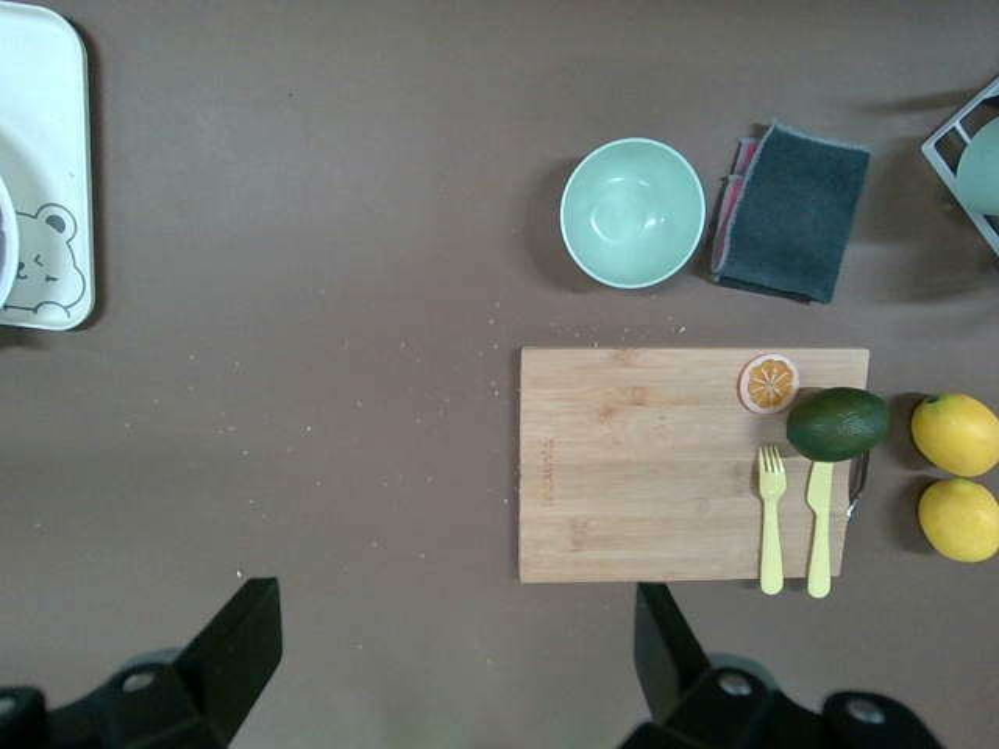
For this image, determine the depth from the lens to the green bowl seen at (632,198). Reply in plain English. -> The photo places the green bowl seen at (632,198) at a depth of 20.7 inches.
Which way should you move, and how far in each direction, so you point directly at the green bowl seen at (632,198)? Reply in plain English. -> To line the gripper up with the green bowl seen at (632,198), it should move 5.0 inches right and 6.8 inches up.
